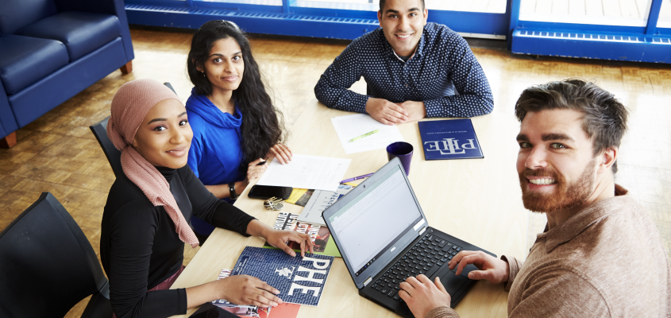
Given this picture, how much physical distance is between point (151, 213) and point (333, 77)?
126 centimetres

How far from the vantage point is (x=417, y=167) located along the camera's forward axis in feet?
5.98

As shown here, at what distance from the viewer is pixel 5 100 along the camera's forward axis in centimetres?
330

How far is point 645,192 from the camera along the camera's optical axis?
277 cm

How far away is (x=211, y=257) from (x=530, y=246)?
5.40 ft

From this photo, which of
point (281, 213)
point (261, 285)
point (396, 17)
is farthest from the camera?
point (396, 17)

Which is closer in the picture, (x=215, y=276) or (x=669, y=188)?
(x=215, y=276)

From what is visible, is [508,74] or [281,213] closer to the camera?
[281,213]

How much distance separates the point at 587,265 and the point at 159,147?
3.73ft

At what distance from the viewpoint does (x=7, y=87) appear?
331 cm

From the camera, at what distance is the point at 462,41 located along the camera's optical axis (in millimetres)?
2238

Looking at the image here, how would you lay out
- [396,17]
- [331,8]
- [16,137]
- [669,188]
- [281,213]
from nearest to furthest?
[281,213]
[396,17]
[669,188]
[16,137]
[331,8]

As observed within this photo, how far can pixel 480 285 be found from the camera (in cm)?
133

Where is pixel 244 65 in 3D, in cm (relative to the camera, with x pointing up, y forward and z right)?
(40, 209, -39)

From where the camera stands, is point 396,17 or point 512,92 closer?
point 396,17

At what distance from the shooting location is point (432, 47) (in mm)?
2258

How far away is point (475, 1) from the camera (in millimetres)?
4555

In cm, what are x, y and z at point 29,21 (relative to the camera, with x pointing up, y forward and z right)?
(113, 401, -251)

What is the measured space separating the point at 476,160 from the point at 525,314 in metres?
0.90

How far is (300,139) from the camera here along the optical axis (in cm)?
205

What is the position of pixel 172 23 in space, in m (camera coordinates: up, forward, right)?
(1.48, 5.35, -1.78)

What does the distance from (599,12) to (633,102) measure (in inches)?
41.2

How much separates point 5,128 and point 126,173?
2.60 m
